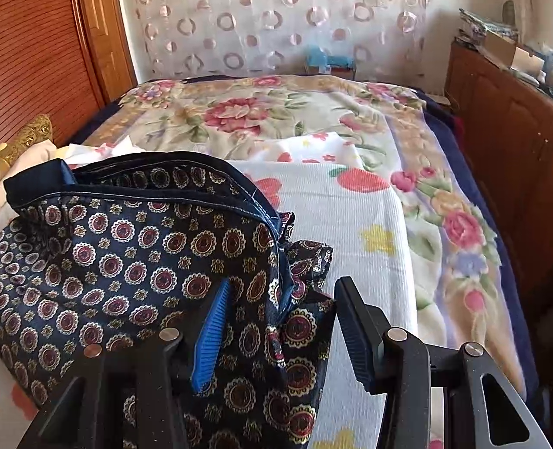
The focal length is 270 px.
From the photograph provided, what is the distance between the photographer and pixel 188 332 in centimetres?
7.9

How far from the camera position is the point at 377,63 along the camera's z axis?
146.6cm

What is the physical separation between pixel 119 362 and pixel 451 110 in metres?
1.860

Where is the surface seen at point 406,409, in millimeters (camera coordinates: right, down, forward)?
(29, 43, 47)

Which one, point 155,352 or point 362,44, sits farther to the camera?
point 362,44

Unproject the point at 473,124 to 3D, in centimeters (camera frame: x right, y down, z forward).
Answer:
(106.2, -53.5, 112.1)

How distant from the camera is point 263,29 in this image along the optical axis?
1.427m

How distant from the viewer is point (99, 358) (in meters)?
0.062

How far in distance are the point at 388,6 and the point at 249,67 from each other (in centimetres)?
102.9

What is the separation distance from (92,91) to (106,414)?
4.732 ft

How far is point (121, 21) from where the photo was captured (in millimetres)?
1309

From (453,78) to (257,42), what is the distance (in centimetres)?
128.7

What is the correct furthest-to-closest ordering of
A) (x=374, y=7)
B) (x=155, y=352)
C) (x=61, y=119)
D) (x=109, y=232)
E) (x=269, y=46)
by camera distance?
(x=269, y=46) → (x=374, y=7) → (x=61, y=119) → (x=109, y=232) → (x=155, y=352)

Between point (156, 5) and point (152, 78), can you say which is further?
point (152, 78)

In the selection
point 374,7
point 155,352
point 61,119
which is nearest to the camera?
point 155,352

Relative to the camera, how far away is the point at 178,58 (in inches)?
63.15

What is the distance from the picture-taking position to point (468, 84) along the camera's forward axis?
110.8 centimetres

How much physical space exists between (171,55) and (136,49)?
1.057 feet

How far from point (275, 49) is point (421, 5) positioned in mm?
1034

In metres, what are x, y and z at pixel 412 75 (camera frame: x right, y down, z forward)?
(0.909, -0.996, 1.470)

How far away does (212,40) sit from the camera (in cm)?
150.1

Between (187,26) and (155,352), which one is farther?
(187,26)

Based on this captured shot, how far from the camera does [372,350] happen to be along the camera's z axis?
2.77 inches
